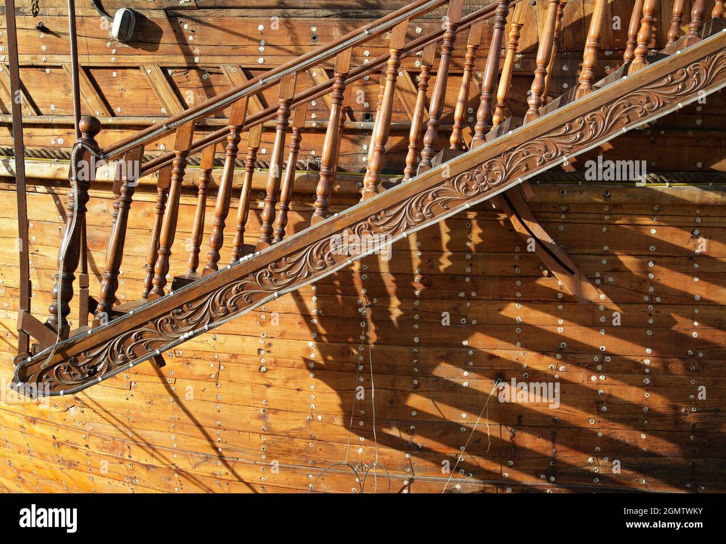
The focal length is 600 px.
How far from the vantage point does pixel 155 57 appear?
3.89 meters

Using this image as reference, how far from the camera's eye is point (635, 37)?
10.0 feet

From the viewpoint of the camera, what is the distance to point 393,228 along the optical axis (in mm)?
3034

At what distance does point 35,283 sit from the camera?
164 inches

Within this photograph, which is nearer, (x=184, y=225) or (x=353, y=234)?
(x=353, y=234)

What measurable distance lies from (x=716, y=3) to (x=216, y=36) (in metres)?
2.84

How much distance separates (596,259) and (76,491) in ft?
13.1

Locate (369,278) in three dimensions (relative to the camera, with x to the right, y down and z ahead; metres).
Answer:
(0.04, 0.04, 3.88)

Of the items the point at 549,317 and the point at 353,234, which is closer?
the point at 353,234

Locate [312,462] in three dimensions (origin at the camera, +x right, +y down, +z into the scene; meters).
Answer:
(-0.33, 1.26, 4.00)

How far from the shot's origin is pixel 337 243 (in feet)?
10.1

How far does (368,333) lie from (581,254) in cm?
143

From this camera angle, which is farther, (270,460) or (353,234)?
(270,460)

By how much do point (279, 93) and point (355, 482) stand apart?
2497 millimetres

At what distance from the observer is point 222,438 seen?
13.4 ft

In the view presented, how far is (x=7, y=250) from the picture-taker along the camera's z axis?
13.6 feet

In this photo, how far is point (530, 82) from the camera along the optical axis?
3734 mm

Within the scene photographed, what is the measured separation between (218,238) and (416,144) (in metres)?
1.13

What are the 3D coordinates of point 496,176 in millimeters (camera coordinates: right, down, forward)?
(659, -474, 2983)

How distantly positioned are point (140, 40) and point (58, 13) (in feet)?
1.96

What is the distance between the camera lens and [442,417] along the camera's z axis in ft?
12.8
